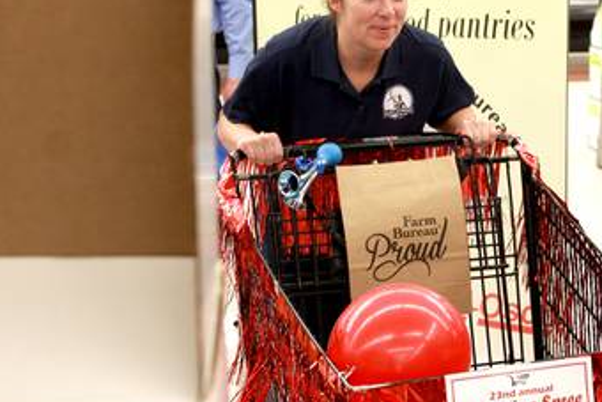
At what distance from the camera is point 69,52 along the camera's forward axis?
0.90 m

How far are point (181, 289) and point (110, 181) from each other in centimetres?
10

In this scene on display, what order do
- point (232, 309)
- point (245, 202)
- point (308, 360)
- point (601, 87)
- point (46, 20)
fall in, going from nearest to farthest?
point (46, 20) → point (308, 360) → point (245, 202) → point (232, 309) → point (601, 87)

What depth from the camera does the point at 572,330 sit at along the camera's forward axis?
7.62ft

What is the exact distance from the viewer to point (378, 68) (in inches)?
108

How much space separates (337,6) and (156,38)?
72.9 inches

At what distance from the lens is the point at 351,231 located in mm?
2315

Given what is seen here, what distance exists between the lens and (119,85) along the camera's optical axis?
2.95 feet

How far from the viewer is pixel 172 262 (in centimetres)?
92

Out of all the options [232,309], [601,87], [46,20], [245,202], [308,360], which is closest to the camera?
[46,20]

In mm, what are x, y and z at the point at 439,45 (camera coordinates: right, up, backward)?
(333, 374, -2848)

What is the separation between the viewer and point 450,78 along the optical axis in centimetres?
283

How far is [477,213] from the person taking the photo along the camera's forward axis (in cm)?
246

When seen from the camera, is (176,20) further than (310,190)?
No

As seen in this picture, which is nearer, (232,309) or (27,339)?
(27,339)

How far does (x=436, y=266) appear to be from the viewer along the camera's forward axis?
236 centimetres

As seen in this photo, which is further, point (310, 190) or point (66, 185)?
point (310, 190)

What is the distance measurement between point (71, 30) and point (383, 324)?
115 cm

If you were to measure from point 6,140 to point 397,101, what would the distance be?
74.7 inches

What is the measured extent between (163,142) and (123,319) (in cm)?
14

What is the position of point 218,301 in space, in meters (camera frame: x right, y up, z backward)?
(-0.07, -0.09, -1.06)

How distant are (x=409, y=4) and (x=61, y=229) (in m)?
2.89

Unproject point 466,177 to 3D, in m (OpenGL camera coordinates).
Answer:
(0.35, 0.05, -2.50)
